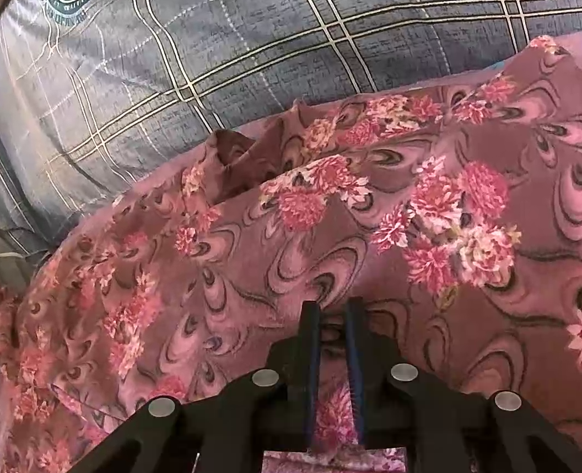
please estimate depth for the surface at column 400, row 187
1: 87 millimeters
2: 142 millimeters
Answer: 2: 142 millimeters
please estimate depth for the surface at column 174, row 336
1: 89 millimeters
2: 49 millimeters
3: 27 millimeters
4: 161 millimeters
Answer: 4: 161 millimeters
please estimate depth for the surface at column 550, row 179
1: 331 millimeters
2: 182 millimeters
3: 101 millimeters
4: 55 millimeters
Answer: 3: 101 millimeters
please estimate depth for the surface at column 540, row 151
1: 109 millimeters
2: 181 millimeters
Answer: 1: 109 millimeters
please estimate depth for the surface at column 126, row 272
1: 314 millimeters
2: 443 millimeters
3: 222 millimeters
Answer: 3: 222 millimeters
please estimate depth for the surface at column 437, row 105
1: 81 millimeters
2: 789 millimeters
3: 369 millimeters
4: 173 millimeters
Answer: 4: 173 millimeters
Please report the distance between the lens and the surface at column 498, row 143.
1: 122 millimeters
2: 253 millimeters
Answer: 1: 122 millimeters
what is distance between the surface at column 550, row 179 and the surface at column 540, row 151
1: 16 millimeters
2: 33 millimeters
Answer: 1: 16 millimeters
